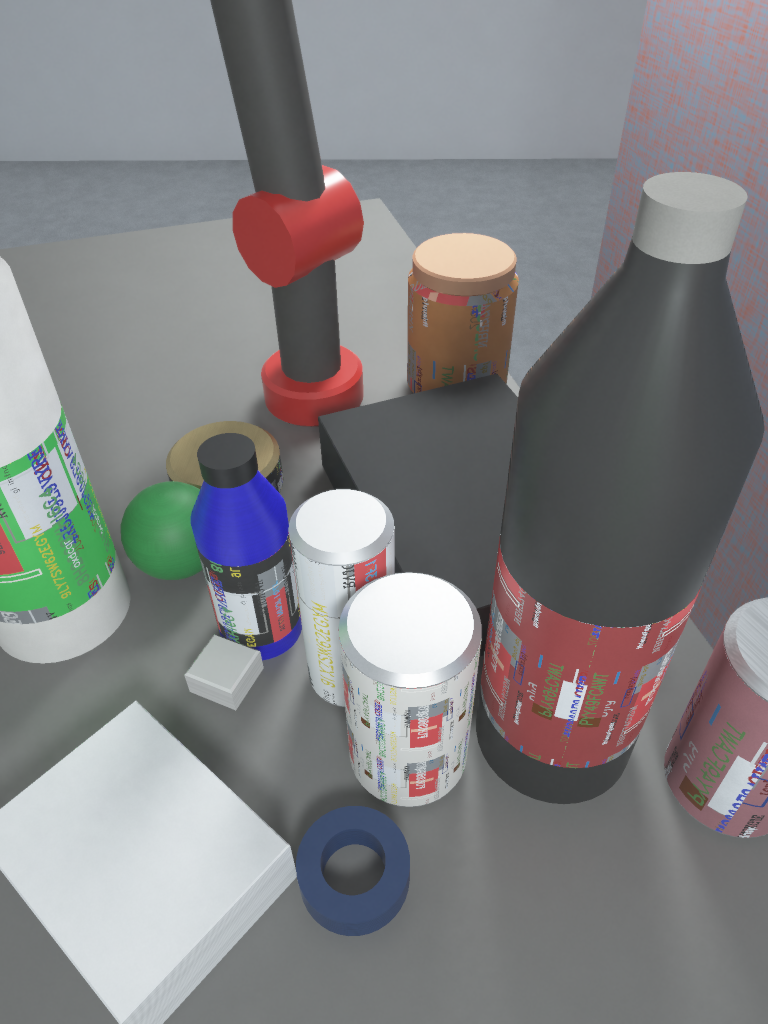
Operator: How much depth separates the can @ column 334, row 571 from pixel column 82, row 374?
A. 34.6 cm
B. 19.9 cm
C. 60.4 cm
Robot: A
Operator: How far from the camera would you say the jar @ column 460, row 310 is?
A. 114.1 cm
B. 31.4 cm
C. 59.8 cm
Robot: C
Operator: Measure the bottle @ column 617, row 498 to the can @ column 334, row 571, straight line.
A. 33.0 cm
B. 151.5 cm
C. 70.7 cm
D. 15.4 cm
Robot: D
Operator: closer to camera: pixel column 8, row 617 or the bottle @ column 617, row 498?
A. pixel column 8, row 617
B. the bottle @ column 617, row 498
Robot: B
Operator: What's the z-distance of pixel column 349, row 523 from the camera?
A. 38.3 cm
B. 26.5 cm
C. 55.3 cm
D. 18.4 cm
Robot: A
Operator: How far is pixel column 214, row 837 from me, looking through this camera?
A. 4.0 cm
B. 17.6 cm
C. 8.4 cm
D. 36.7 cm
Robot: D
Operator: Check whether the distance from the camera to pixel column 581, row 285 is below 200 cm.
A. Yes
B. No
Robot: B
